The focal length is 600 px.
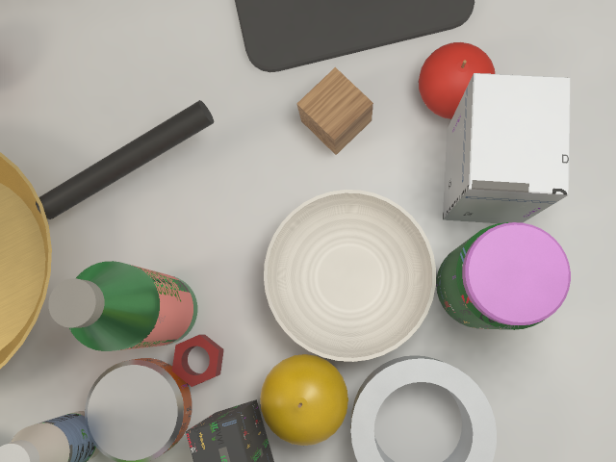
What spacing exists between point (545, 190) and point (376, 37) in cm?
23.5

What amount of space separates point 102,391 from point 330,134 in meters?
0.289

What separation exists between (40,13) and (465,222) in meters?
0.463

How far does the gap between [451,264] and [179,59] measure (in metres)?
0.329

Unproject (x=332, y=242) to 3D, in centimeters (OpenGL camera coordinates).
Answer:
(2.2, -1.0, -54.0)

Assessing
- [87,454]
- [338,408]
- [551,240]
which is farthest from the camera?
[87,454]

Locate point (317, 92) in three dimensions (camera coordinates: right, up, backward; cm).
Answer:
(0.8, 11.9, -51.9)

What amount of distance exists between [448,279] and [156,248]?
26.6 centimetres

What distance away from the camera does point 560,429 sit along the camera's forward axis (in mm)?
506

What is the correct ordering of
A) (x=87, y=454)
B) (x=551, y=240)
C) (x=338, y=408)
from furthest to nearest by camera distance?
(x=87, y=454), (x=338, y=408), (x=551, y=240)

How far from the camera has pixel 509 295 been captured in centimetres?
39.8

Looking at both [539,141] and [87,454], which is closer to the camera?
[539,141]

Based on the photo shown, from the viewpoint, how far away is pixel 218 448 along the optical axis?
0.430 meters

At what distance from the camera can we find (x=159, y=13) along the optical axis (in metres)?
0.592

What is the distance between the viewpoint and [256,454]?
46.1cm

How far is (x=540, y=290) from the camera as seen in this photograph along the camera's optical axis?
397mm

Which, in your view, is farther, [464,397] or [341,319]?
[341,319]

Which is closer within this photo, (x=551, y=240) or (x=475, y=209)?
(x=551, y=240)

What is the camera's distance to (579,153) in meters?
0.540

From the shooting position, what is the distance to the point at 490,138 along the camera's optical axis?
16.52 inches

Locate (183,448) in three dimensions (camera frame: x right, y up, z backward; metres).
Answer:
(-0.109, -0.190, -0.527)

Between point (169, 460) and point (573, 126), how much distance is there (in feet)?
1.529

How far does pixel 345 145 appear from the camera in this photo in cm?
55.5
